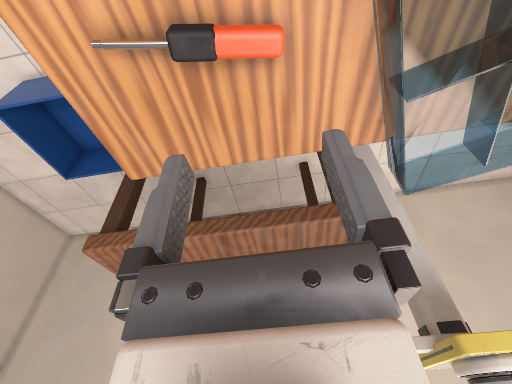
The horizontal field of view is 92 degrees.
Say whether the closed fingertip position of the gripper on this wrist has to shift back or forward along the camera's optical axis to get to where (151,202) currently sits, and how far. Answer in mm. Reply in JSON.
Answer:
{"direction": "back", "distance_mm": 23}

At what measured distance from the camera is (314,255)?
6.8 centimetres

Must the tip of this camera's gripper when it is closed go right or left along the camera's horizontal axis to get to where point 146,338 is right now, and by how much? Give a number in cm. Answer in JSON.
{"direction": "left", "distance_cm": 2.6}

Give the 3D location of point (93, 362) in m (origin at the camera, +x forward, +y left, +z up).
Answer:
(1.319, 0.864, -0.906)

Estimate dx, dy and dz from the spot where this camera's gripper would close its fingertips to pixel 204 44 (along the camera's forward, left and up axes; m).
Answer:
(0.120, 0.051, 0.129)

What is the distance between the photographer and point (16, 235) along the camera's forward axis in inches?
60.75

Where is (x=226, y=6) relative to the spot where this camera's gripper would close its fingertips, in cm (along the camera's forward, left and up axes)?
(12.0, 2.9, 16.7)

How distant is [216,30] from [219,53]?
20mm

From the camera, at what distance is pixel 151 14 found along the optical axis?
0.826 feet

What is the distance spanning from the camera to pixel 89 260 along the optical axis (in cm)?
175.0

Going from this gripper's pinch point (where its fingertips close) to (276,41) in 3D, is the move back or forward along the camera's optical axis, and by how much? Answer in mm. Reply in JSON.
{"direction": "forward", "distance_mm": 123}

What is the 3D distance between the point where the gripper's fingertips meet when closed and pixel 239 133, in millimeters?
246

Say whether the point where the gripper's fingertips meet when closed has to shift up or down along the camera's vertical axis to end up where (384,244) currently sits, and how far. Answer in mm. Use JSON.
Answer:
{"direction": "down", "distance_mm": 35}

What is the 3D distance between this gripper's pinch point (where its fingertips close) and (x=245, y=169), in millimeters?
1352

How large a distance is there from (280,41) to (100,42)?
183 millimetres

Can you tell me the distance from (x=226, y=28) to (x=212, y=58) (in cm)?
3.1

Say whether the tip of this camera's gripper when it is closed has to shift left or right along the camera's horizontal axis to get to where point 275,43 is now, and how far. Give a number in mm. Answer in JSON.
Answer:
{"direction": "right", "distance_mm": 21}

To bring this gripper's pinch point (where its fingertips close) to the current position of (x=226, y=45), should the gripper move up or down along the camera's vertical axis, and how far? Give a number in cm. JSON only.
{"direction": "up", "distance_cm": 13.0}

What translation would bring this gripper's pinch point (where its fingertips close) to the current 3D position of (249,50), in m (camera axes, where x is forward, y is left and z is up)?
(0.128, 0.006, 0.127)

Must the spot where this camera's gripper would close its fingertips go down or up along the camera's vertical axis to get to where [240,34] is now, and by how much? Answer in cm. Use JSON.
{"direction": "up", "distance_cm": 13.7}
